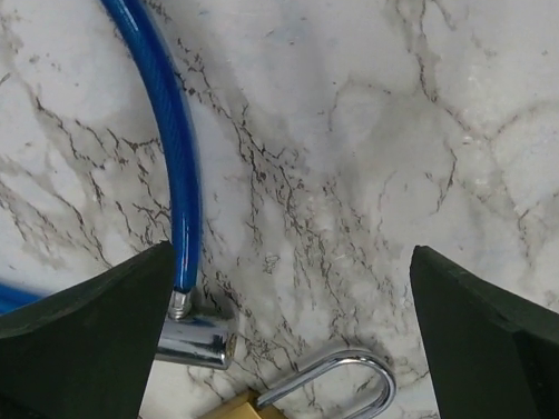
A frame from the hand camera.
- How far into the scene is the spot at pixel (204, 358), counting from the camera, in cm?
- I'd estimate 20.1 centimeters.
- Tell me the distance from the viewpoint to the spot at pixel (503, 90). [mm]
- It's 167 millimeters away.
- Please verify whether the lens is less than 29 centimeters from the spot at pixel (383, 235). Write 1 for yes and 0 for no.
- 1
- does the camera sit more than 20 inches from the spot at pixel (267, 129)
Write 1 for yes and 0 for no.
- 0
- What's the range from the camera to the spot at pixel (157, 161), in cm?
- 19.0 centimeters from the camera.
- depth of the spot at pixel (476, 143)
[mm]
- Roughly 177 millimeters.
